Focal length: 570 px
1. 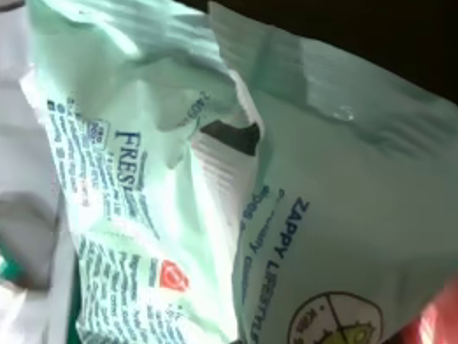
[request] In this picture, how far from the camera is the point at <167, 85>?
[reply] 3.6 inches
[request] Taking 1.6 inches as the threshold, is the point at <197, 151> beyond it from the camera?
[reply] Yes
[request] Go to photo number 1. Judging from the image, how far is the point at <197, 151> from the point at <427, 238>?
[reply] 1.4 inches
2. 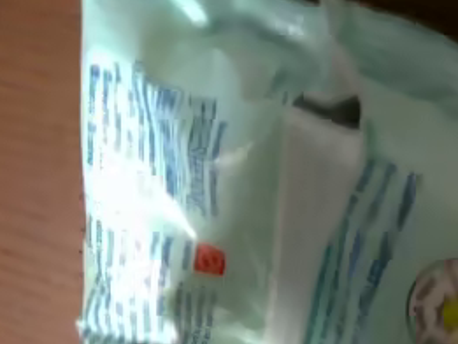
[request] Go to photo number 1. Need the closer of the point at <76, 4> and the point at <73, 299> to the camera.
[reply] The point at <76, 4>
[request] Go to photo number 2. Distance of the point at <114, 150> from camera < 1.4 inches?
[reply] No
